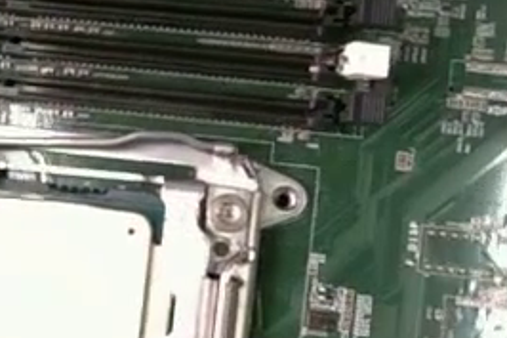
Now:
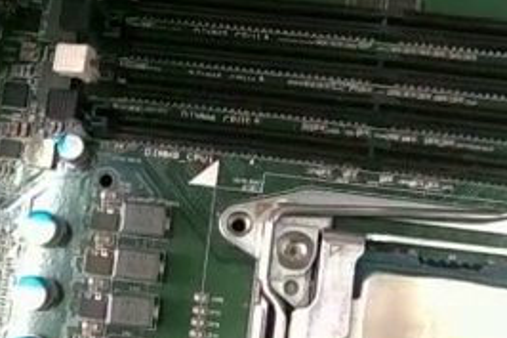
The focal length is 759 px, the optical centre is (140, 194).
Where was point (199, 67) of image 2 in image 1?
out of view
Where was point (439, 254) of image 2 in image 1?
[61, 180]
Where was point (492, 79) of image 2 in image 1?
[126, 9]
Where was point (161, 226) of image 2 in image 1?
out of view
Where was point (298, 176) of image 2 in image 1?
out of view
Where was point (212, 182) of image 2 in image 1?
out of view
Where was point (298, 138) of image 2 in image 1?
out of view
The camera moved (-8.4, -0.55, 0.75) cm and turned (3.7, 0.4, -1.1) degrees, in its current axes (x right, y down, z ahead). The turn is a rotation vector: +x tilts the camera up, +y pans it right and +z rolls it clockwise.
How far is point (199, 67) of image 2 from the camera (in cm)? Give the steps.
Match in image 1: out of view, so can't triangulate
Depth by eye ≈ 18.0 cm
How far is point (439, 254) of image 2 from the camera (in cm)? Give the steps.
Match in image 1: (61, 180)
Lens distortion: small
With the camera's turn undone = (61, 180) rotated by (-3.7, -0.4, 1.1) degrees = (55, 227)
Disparity in x = 55 - 439 = -384 px
Pixels from centre = 55 - 140 = -85 px
Depth = (focal length * move right - pixels from centre * move ahead) / disparity = (759 * (-8.4) - (-85) * 0.75) / (-384) = (-6375.6 - (-63.75)) / (-384) = -6311.85 / (-384) = 16.4 cm
